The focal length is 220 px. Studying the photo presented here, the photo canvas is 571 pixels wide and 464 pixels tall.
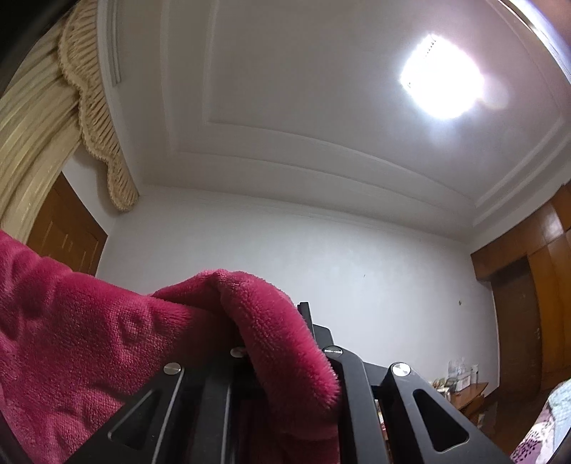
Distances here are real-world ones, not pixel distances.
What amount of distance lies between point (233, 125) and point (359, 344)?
2361mm

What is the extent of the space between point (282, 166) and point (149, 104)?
148.3cm

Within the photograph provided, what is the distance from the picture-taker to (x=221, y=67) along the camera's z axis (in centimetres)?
122.4

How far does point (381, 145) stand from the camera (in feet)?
5.985

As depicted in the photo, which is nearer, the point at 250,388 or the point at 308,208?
the point at 250,388

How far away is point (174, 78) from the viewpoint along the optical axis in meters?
1.231

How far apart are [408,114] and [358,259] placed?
5.324 feet

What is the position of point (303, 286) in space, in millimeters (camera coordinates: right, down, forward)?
(148, 333, 2091)

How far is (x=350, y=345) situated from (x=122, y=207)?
280.2 cm

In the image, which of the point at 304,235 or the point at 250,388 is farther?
the point at 304,235

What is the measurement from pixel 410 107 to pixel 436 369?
2.851 m

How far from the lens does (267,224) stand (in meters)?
2.322

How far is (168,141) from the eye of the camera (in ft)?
5.844

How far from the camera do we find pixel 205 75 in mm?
1264

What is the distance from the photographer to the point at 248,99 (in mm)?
1500

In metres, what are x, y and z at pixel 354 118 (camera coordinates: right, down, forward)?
(0.584, -1.153, 1.625)

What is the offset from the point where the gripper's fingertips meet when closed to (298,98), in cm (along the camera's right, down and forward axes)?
(8.8, -127.8, 137.2)

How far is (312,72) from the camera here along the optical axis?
1.291 meters

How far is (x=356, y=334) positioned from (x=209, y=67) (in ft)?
8.854

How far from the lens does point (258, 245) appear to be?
2190 mm

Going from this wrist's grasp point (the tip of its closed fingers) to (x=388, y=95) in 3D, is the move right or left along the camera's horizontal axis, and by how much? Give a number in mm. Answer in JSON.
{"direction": "right", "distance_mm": 843}

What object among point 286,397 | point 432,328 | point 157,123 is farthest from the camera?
point 432,328

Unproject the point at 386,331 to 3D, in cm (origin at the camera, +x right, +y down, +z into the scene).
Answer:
(103.9, 84.9, 206.5)

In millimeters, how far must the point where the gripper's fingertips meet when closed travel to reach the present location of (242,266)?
1975

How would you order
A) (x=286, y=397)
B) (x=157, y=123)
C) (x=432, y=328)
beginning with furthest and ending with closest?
1. (x=432, y=328)
2. (x=157, y=123)
3. (x=286, y=397)

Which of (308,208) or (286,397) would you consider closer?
(286,397)

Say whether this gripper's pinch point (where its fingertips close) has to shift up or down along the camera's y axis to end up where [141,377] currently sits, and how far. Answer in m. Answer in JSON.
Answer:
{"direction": "down", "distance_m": 0.022}
